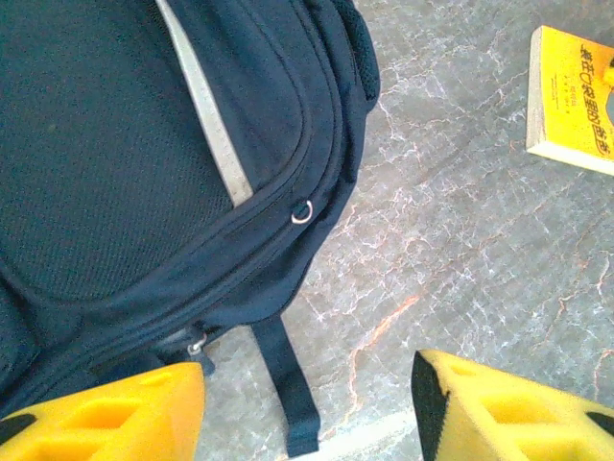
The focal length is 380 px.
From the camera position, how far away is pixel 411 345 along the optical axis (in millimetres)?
327

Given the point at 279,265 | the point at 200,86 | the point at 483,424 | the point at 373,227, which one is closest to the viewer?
the point at 483,424

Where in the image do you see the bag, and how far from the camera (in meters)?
(115,144), 0.202 meters

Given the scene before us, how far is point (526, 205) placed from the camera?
0.374 metres

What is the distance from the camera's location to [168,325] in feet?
0.628

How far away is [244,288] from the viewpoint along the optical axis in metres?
0.214

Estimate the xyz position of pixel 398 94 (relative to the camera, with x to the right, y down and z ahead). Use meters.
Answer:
(0.094, -0.133, 0.367)

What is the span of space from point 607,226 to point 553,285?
0.318ft

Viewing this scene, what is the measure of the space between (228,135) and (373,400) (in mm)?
247

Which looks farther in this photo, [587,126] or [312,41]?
[587,126]

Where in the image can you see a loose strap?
(288, 383)

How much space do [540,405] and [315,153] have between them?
0.165 meters

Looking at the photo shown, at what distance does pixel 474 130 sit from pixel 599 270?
0.190m

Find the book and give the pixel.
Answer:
[576,96]

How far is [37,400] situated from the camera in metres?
0.194

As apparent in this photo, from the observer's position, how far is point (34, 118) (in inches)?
7.76

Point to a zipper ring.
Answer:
(301, 211)

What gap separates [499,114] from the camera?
15.20 inches

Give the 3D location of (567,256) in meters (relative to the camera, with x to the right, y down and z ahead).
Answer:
(0.265, 0.025, 0.373)

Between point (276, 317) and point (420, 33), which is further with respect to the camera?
point (420, 33)

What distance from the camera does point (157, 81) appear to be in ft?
0.688
